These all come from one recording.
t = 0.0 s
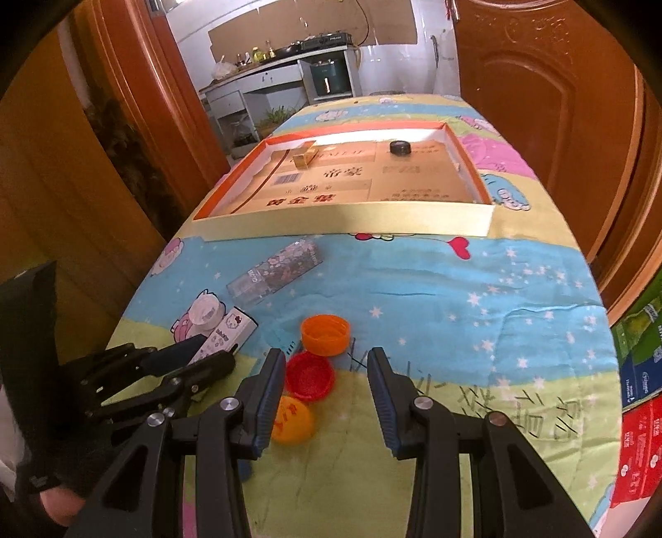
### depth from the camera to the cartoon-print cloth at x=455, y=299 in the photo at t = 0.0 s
16.1 cm from the camera.

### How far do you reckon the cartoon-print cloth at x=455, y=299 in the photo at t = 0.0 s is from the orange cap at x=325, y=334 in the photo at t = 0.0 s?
Around 9.3 cm, point to point.

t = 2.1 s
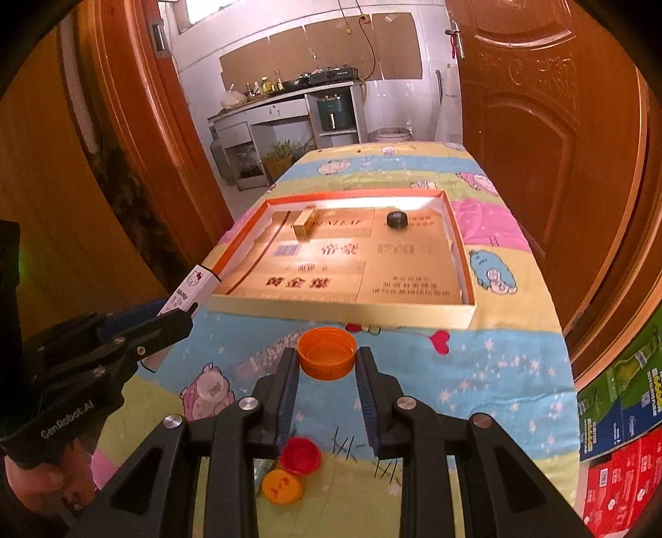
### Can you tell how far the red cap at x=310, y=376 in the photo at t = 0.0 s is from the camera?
Close to 14.7 cm.

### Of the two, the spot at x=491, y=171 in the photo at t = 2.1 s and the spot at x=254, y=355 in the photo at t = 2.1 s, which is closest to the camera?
The closer one is the spot at x=254, y=355 in the photo at t = 2.1 s.

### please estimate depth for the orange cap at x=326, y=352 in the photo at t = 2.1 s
Maybe 12.6 cm.

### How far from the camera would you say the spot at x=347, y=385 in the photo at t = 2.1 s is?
Around 20.1 cm.

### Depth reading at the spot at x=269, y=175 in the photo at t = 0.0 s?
Close to 33.6 cm.

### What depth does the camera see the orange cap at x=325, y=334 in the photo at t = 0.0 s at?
That's 15.5 cm.

